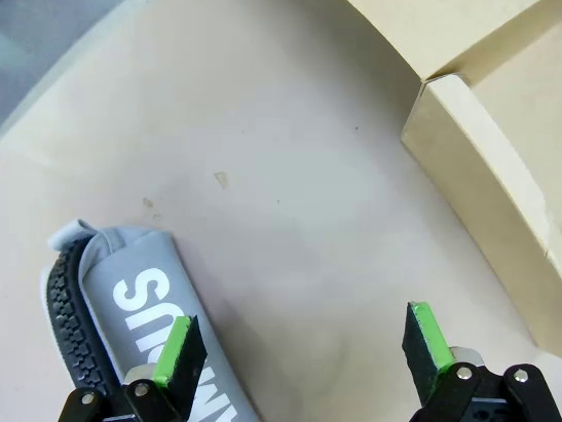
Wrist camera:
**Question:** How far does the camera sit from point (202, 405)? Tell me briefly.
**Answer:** That's 211 millimetres.

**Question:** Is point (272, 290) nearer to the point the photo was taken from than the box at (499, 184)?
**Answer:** nope

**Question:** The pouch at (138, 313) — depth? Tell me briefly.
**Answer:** Roughly 215 millimetres.

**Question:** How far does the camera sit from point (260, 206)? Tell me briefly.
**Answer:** I'd estimate 254 millimetres.

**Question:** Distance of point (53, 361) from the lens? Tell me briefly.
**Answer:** It's roughly 268 millimetres from the lens.

